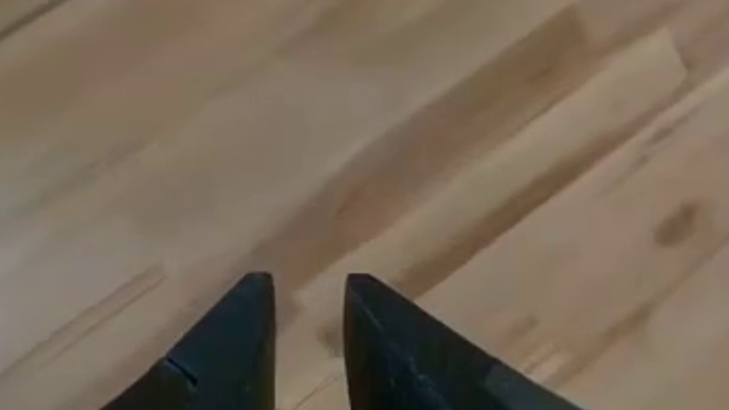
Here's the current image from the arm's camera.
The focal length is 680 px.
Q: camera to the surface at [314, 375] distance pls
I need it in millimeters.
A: About 370 mm
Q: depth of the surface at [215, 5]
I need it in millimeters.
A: About 340 mm
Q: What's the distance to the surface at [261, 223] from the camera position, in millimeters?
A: About 355 mm
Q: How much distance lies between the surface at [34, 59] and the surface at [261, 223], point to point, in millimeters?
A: About 140 mm
